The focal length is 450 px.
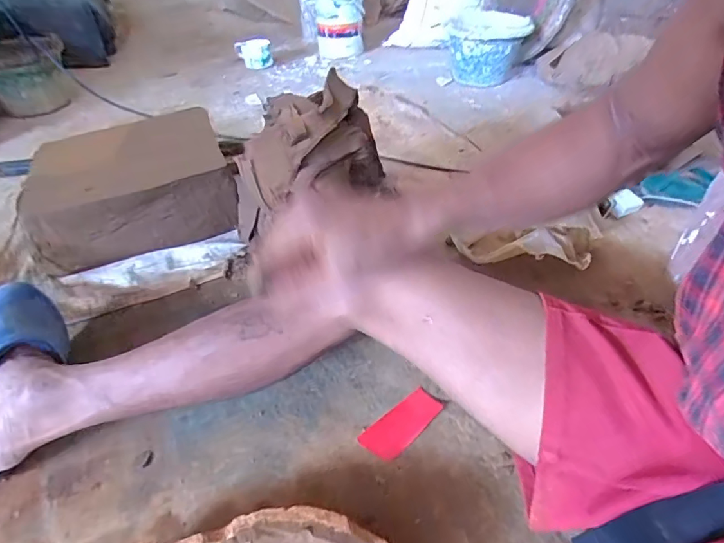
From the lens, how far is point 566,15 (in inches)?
50.75

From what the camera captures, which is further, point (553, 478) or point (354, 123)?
point (354, 123)

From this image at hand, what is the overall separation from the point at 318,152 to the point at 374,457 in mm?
372

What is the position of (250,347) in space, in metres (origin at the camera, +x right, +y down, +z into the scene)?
(-0.119, 0.081, 0.480)

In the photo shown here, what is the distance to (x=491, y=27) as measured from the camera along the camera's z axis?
127.9cm

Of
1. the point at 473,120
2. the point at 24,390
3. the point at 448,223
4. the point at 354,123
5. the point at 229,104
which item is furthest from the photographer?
the point at 229,104

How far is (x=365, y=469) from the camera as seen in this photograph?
51.1 cm

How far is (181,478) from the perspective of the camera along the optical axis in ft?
1.649

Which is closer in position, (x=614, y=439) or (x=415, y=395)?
(x=614, y=439)

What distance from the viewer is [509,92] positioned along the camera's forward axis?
1.268m

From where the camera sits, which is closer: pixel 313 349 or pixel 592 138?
pixel 592 138

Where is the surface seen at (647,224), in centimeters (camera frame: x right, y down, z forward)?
(53.0, -8.7, 83.4)

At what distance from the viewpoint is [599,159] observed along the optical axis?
0.390m

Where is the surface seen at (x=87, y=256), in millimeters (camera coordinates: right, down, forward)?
(-453, -25, 742)

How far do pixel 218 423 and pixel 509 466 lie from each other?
34.9 centimetres

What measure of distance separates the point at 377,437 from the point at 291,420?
10.8 centimetres

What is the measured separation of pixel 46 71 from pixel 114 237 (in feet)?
2.731

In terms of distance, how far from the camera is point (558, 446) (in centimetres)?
41.1

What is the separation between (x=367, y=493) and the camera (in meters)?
0.492

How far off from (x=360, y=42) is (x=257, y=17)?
2.450 feet

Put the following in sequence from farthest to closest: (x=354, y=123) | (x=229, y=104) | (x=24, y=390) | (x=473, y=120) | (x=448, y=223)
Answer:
(x=229, y=104)
(x=473, y=120)
(x=354, y=123)
(x=24, y=390)
(x=448, y=223)

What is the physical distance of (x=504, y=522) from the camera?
1.537ft

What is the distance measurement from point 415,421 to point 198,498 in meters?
0.257
